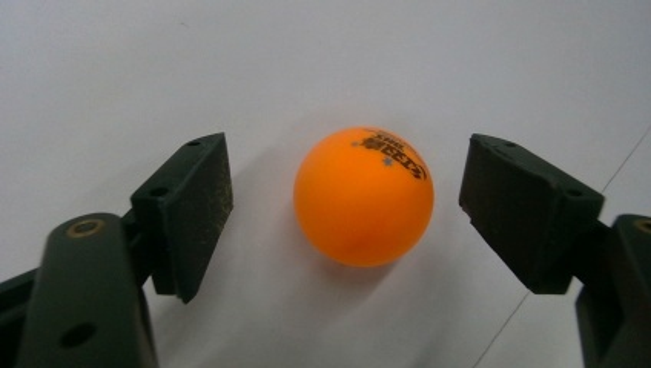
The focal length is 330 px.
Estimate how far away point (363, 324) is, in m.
0.106
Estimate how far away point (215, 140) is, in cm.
8.9
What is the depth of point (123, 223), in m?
0.068
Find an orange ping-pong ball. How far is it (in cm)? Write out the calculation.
Location: (364, 198)
Edge pixels: (294, 197), (433, 197)
Apparent size = 433 - 294 = 139 px
True size: about 3.7 cm
Distance from the camera = focal length * true size / apparent size = 330 * 3.7 / 139 = 8.8 cm
